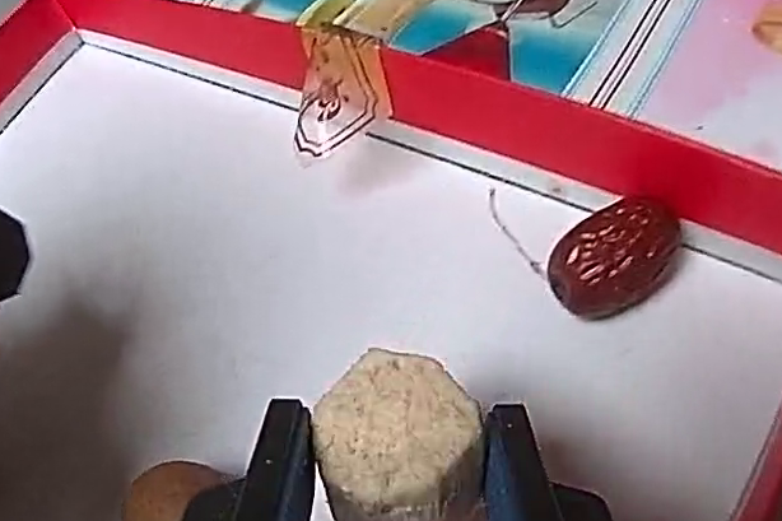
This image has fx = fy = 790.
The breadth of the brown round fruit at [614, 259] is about 1.9 centimeters.
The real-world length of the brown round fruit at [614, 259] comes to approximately 2.8 centimeters.
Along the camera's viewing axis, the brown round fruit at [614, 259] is 14.2 centimeters out.
